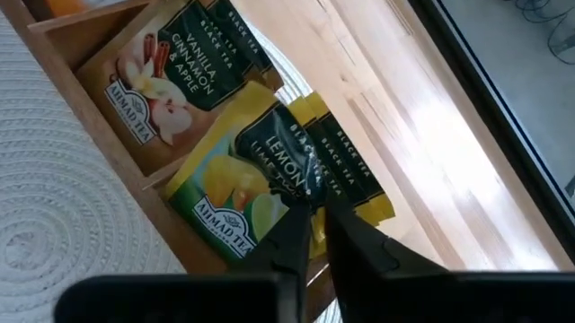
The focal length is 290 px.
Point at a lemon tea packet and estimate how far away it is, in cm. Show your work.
Position in the image: (248, 173)
Edges: (196, 231), (300, 127)
Apparent span = √((300 - 196)² + (231 - 127)²) = 147 px
Real span ≈ 6.1 cm
Depth = focal length × real span / apparent span = 290 × 6.1 / 147 = 12.0 cm
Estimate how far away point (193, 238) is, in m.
0.12
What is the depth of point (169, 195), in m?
0.12
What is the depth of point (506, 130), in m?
0.28
